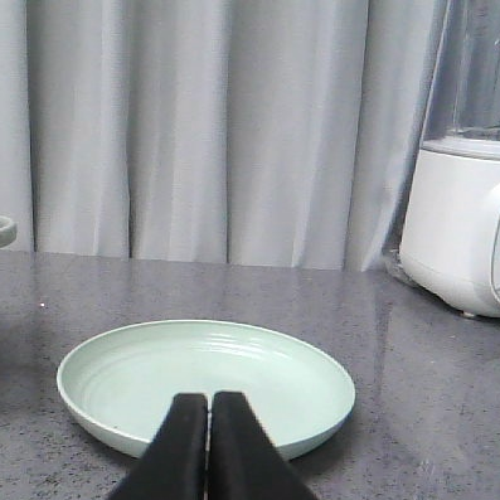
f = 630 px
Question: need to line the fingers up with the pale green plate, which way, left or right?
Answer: left

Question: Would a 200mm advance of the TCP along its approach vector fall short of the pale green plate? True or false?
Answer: true

